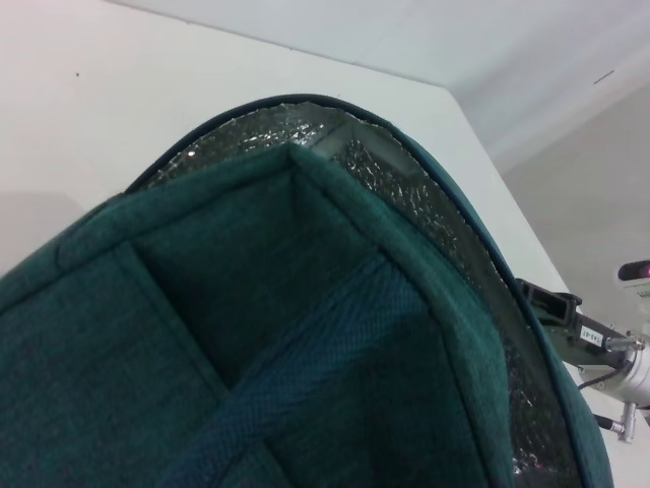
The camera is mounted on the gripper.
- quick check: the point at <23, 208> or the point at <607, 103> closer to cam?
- I'd say the point at <23, 208>.
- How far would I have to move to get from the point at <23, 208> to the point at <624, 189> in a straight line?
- They're about 131.8 cm apart.
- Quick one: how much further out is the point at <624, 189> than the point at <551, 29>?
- My estimate is 53.3 cm.
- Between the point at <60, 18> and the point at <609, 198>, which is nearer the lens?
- The point at <60, 18> is closest.
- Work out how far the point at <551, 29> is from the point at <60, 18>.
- roughly 64.4 cm
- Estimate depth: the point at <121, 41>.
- 41.6 cm or so.
